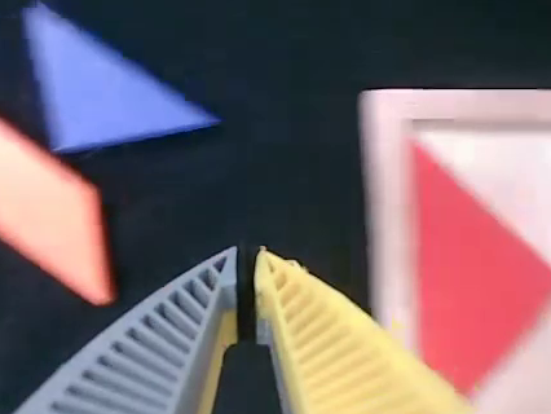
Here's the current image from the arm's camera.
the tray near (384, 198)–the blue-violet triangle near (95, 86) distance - 9.9 centimetres
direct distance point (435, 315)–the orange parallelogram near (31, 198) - 13.3 centimetres
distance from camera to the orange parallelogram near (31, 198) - 18.5 centimetres
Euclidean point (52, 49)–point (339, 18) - 9.3 centimetres
